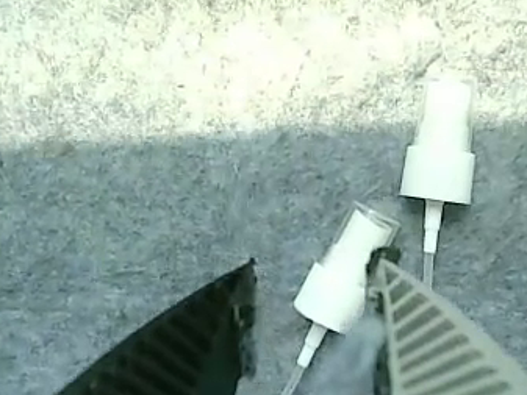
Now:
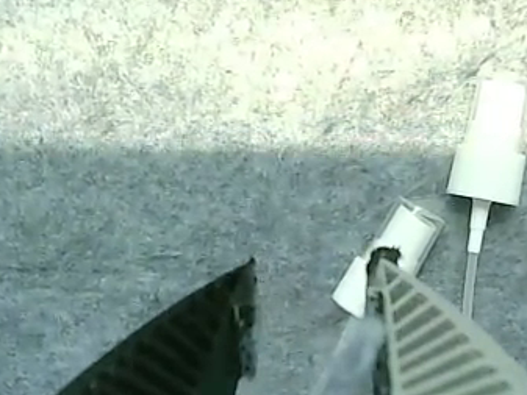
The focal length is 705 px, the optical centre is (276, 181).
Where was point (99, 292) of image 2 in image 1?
[66, 312]
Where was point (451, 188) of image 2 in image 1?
[404, 190]
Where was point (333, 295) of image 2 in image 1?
[295, 303]
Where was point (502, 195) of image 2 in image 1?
[454, 195]
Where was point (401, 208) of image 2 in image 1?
[355, 212]
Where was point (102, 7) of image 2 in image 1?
[53, 28]
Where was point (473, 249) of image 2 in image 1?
[428, 249]
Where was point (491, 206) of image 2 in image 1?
[445, 206]
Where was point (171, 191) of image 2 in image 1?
[131, 207]
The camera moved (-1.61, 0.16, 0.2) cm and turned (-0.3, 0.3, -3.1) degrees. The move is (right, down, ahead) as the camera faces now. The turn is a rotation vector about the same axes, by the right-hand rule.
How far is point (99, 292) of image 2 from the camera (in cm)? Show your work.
Match in image 1: (66, 312)
Lens distortion: small
Without the rotation = (66, 312) rotated by (0.3, -0.3, 3.1) degrees = (55, 297)
Shift in x = 55 - 99 = -44 px
Pixels from centre = 55 - 276 = -221 px
Depth = (focal length * move right - pixels from centre * move ahead) / shift = (705 * (-1.61) - (-221) * 0.2) / (-44) = (-1135.05 - (-44.2)) / (-44) = -1090.85 / (-44) = 24.8 cm
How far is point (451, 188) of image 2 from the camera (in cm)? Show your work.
Match in image 1: (404, 190)
Lens distortion: small
Without the rotation = (404, 190) rotated by (0.3, -0.3, 3.1) degrees = (400, 193)
Shift in x = 400 - 451 = -51 px
Pixels from centre = 400 - 276 = 124 px
Depth = (focal length * move right - pixels from centre * move ahead) / shift = (705 * (-1.61) - 124 * 0.2) / (-51) = (-1135.05 - 24.8) / (-51) = -1159.85 / (-51) = 22.7 cm
